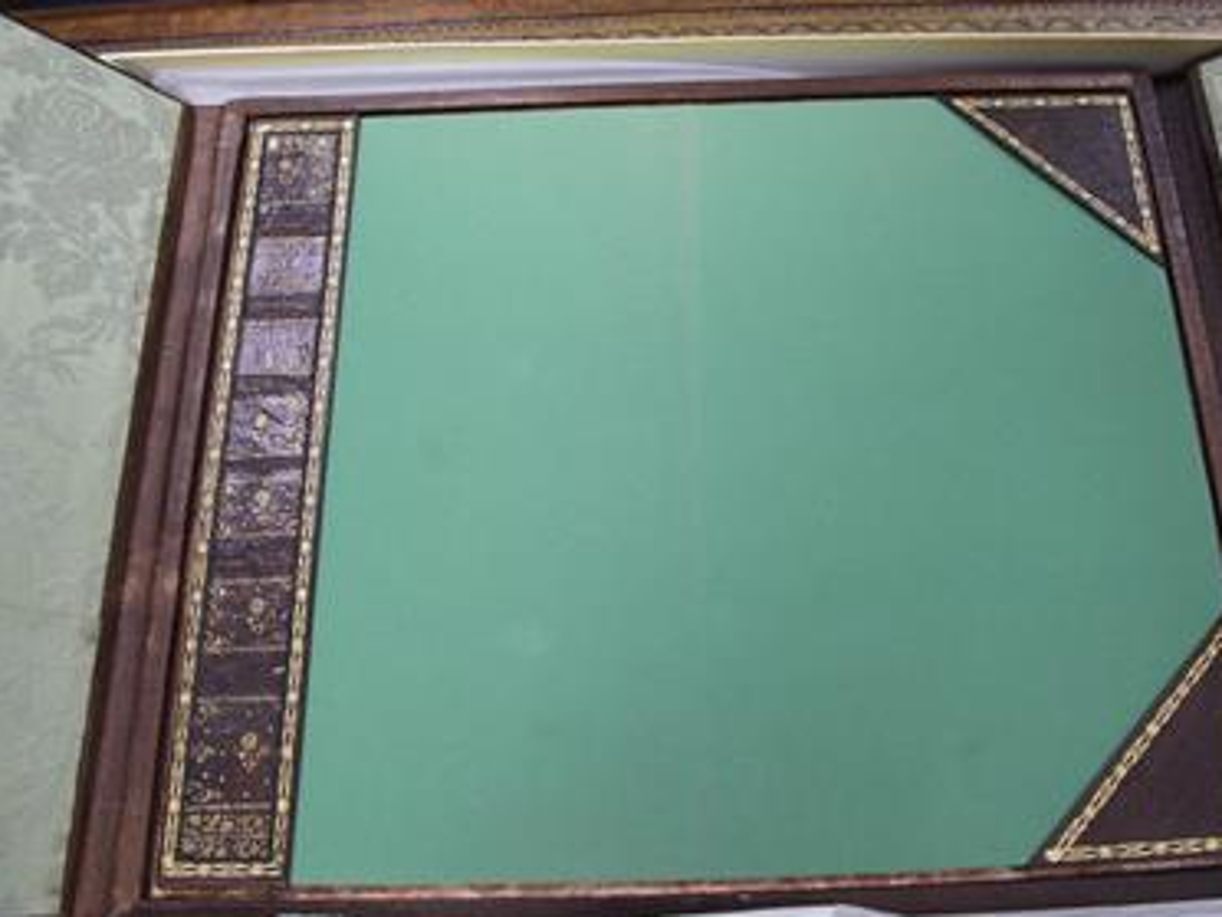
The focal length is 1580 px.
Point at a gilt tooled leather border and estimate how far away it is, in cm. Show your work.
Location: (257, 514)
Endpoints: (218, 875), (303, 119)
Apparent size = √((303 - 218)² + (875 - 119)²) = 761 px
Physical size ≈ 41.7 cm
Depth = focal length × physical size / apparent size = 1580 × 41.7 / 761 = 86.6 cm
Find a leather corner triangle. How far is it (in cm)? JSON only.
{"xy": [1177, 777], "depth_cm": 80.6}
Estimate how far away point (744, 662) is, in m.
0.84
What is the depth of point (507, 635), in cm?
84.3
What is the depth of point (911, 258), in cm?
93.1
